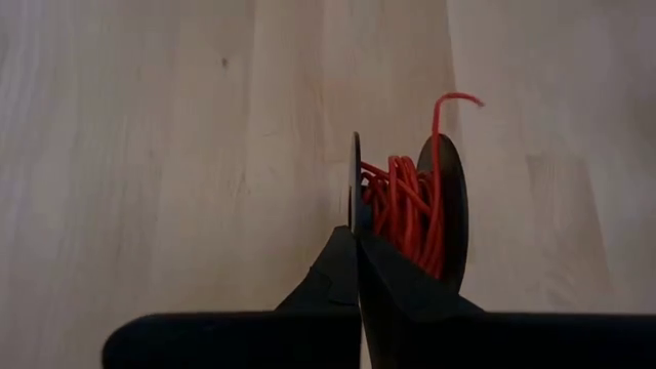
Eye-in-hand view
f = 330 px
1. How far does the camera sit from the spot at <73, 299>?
158 millimetres.
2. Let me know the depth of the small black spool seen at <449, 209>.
117 millimetres.
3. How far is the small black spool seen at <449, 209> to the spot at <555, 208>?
136 millimetres.
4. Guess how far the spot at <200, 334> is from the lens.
35 millimetres.
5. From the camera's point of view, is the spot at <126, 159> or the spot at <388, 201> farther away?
The spot at <126, 159>.
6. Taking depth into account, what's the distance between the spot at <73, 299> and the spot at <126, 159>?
73 millimetres.
